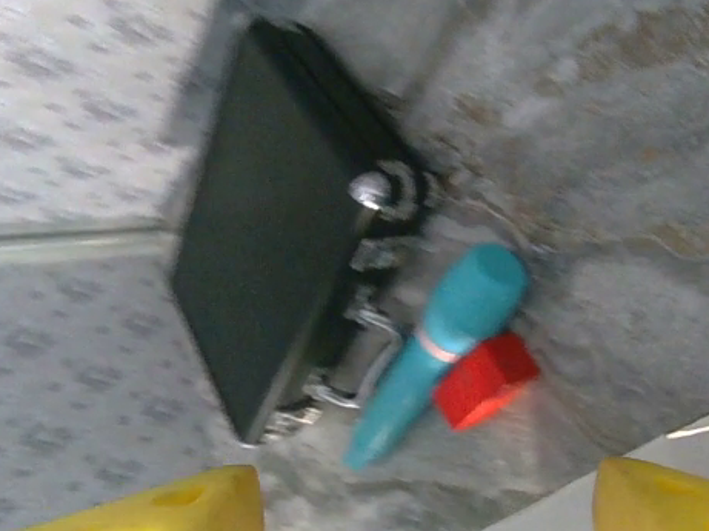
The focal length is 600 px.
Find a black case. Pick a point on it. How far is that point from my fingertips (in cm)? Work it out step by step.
Where the fingertips would meet: pixel (428, 491), depth: about 9.3 cm
Black case: pixel (312, 197), depth: about 38.7 cm
Ahead = object depth - fingertip depth = 38.7 - 9.3 = 29.4 cm
Right of the fingertips: about -7.1 cm
Down from the fingertips: about -7.8 cm
Total distance = sqrt(ahead^2 + right^2 + down^2) = sqrt(29.4^2 + (-7.1)^2 + (-7.8)^2) = 31.2 cm
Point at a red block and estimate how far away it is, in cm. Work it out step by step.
Pixel: (489, 377)
Edges: (466, 355), (503, 406)
Apparent size = sqrt((503 - 466)^2 + (406 - 355)^2) = 63 px
Physical size: about 3.8 cm
Distance = focal length * physical size / apparent size = 600 * 3.8 / 63 = 36.2 cm
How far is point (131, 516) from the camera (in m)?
0.07
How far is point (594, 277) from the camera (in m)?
0.32
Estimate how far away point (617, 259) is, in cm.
30.6
